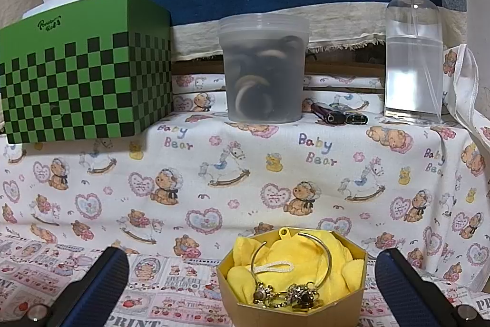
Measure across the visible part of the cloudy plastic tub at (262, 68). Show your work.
Actual size ≈ 7.8 cm
Edges: (224, 68), (304, 68)
Apparent size = 304 - 224 = 80 px
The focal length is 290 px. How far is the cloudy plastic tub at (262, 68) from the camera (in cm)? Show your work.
Depth = focal length · actual size / apparent size = 290 · 7.8 / 80 = 28.3 cm
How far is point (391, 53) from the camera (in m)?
0.288
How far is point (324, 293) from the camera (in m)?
0.214
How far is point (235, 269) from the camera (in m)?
0.232
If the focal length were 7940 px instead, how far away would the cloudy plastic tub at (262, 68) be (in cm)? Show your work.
Depth = focal length · actual size / apparent size = 7940 · 7.8 / 80 = 774.1 cm
